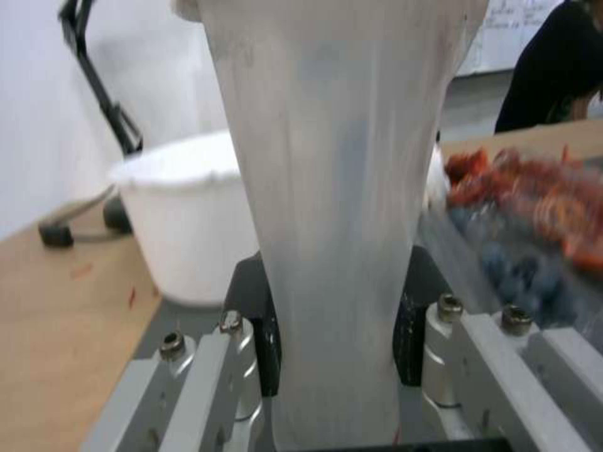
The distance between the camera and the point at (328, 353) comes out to 9 centimetres.
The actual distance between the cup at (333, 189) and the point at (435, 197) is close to 30 centimetres.
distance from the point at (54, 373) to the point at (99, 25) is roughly 55 centimetres
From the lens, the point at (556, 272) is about 20 centimetres away.
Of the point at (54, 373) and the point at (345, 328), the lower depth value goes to the point at (345, 328).
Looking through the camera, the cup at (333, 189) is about 7 centimetres away.
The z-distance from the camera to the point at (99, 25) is 57 centimetres.
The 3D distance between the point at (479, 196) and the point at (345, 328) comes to 34 centimetres.
